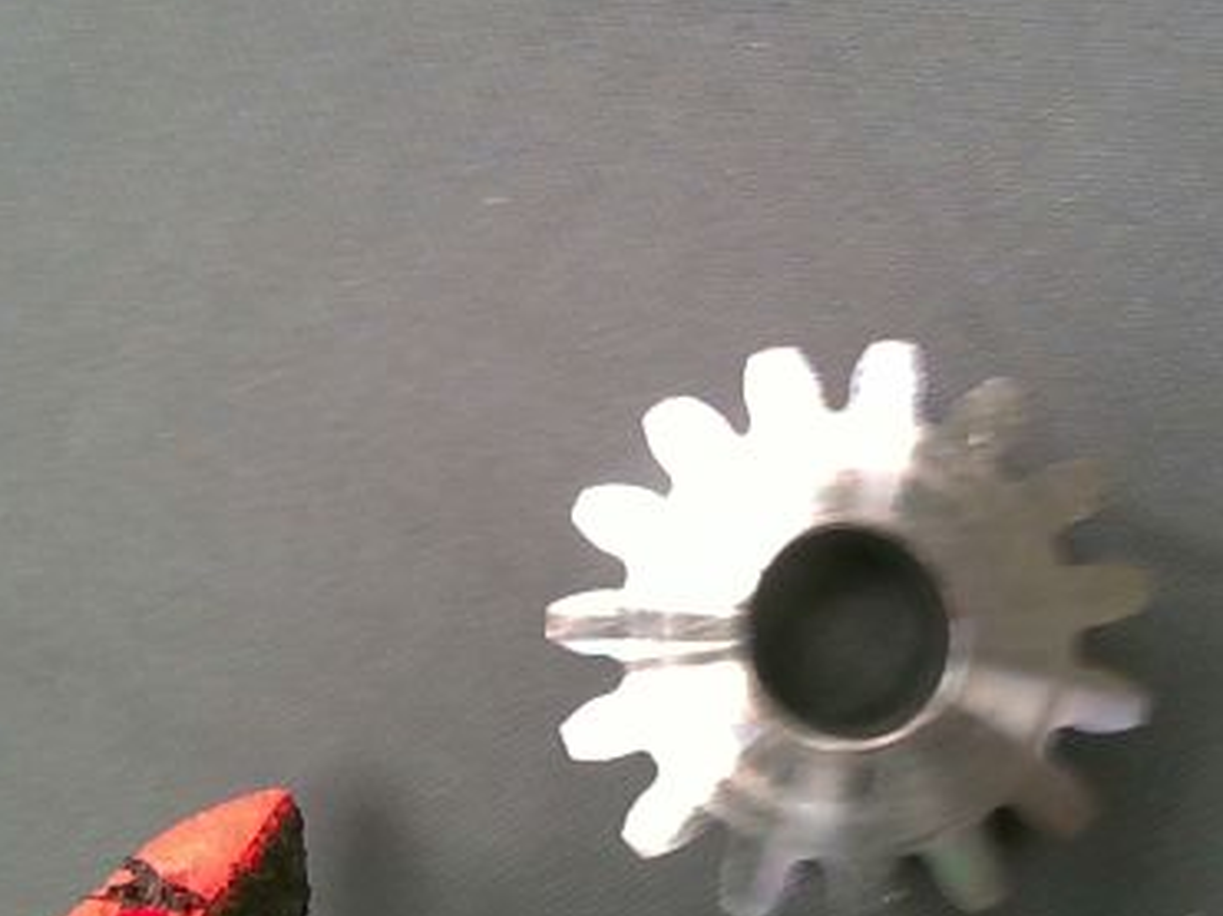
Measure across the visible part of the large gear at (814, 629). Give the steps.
Physical span ≈ 4.4 cm
Endpoints: (554, 641), (1125, 616)
Apparent span = √((1125 − 554)² + (641 − 616)²) = 572 px
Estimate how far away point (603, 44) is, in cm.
11.9
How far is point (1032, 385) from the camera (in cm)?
11.6
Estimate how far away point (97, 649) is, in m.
0.117
